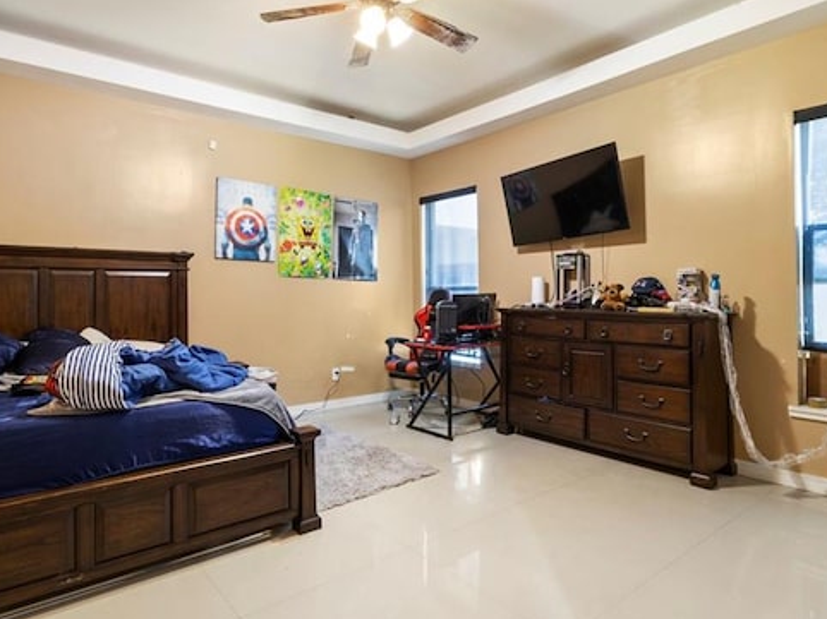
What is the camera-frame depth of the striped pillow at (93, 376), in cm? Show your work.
Edge pixels: (48, 377), (123, 377)
Real size parallel to the image plane: about 30.9 cm
Apparent size = 123 - 48 = 75 px
Focal length: about 490 px
Depth = focal length * real size / apparent size = 490 * 30.9 / 75 = 201.9 cm
